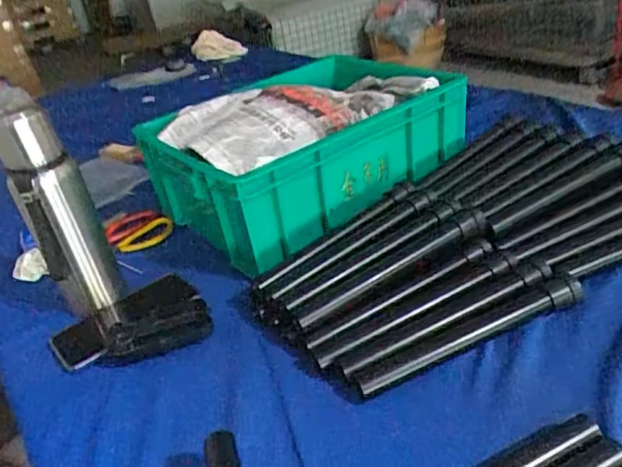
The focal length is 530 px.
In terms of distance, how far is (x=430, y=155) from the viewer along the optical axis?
806 millimetres

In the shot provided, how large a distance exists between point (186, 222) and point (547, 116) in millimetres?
565

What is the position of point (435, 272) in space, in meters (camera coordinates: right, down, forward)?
(0.137, 0.043, 0.584)

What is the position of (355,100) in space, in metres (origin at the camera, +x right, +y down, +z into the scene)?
(0.064, -0.190, 0.768)

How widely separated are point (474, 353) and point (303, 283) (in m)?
0.19

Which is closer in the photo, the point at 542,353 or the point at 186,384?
the point at 542,353

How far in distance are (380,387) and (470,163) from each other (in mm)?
385

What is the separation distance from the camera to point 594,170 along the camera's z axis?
68.7 centimetres

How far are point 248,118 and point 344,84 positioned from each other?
295 millimetres

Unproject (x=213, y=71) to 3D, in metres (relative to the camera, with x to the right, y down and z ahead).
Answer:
(-0.251, -0.416, 1.377)

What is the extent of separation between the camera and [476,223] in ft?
2.02

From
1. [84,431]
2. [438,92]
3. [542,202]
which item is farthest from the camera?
[438,92]

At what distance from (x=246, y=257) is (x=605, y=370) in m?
0.38

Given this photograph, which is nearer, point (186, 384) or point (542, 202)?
point (186, 384)

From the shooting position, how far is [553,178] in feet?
2.25

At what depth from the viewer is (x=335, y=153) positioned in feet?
2.14

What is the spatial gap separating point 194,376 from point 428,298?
10.08 inches

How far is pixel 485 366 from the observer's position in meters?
0.49

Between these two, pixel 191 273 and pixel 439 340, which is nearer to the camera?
pixel 439 340

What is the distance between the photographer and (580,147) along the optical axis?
0.73 meters

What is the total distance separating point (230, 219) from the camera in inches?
24.24

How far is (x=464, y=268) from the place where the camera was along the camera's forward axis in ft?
1.93

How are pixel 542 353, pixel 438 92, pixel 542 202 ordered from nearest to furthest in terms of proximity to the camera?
pixel 542 353, pixel 542 202, pixel 438 92
